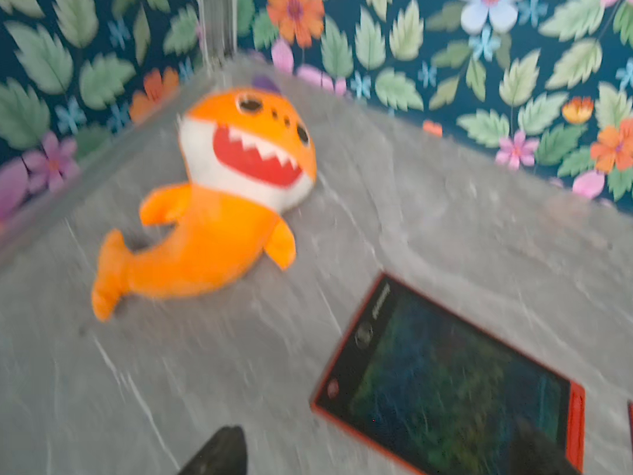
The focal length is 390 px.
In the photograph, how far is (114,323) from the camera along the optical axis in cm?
33.8

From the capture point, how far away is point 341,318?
356mm

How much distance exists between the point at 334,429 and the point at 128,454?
13.4cm

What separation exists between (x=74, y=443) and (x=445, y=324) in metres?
0.285

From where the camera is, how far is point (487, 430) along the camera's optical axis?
30.8 centimetres

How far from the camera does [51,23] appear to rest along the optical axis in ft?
1.330

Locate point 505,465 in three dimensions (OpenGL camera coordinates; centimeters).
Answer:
(15.1, -17.0, -29.3)

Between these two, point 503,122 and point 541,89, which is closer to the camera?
point 541,89

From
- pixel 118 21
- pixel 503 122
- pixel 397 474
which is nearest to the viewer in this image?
pixel 397 474

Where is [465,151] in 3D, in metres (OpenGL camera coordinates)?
(0.214, 0.116, -0.530)

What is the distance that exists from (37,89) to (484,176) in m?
0.494

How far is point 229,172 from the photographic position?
34.6 centimetres

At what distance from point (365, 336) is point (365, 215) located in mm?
133

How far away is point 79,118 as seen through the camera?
1.527 feet

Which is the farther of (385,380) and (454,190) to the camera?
(454,190)

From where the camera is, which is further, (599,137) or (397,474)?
(599,137)

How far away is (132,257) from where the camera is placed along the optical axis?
32.3 centimetres

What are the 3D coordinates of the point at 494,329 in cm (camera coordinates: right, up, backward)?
(17.5, -8.6, -36.2)

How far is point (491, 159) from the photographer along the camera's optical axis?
0.535 m

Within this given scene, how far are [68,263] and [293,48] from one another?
0.391 m

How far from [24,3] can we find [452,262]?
0.443 metres

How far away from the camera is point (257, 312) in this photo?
0.353 m

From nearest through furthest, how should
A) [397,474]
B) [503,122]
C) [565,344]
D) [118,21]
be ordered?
[397,474], [565,344], [118,21], [503,122]
